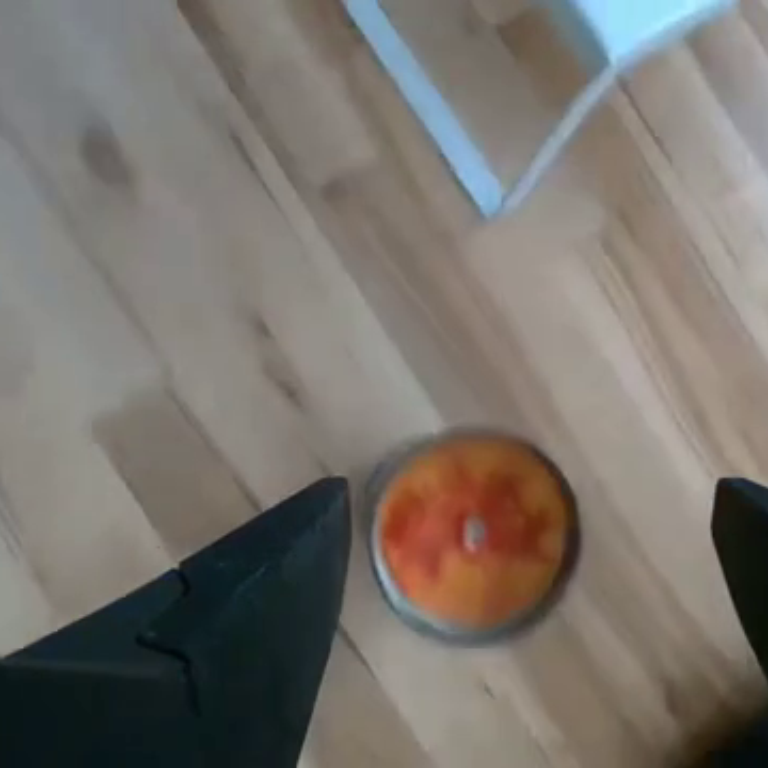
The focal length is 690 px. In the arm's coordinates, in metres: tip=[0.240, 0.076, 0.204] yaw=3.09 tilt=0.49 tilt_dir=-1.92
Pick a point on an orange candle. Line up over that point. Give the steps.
Orange candle: pixel (476, 532)
Going straight down, the gripper lands at: (449, 475)
Gap right in the picture: about 0.010 m
Gap up in the picture: about -0.022 m
Picture right, in the arm's axes = (cos(yaw), sin(yaw)) = (cos(3.09), sin(3.09)) = (-0.999, 0.052)
Picture up, in the arm's axes = (-sin(yaw), cos(yaw)) = (-0.052, -0.999)
Move = gap right * picture right + gap up * picture up = 0.010 * (-0.999, 0.052) + (-0.022) * (-0.052, -0.999) = (-0.009, 0.022) m
Goal = tip + move = (0.240, 0.076) + (-0.009, 0.022) = (0.231, 0.098) m
Length of the move = sqrt((-0.009)^2 + 0.022^2) = 0.024 m
Lined up to begin with (within 0.02 m)? 0.024 >= 0.02, so no
